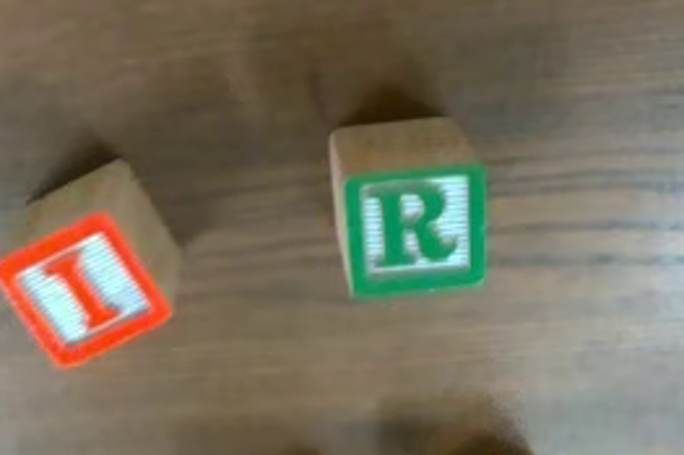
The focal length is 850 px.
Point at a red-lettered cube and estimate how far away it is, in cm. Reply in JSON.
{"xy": [87, 279], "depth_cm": 18.5}
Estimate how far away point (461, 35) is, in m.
0.198
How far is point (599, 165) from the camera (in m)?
0.211
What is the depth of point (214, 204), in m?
0.212
